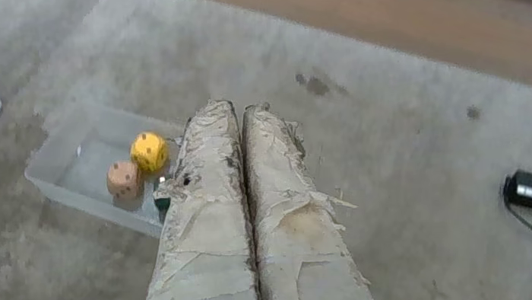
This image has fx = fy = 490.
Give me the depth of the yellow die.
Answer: 32.3 inches.
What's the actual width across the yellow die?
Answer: 2.5 inches.
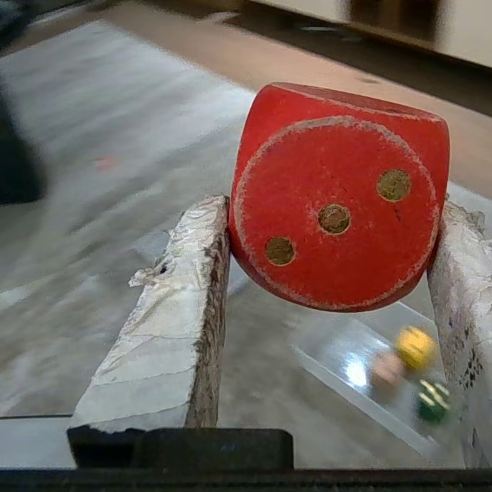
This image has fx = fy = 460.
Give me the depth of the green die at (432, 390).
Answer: 26.9 inches.
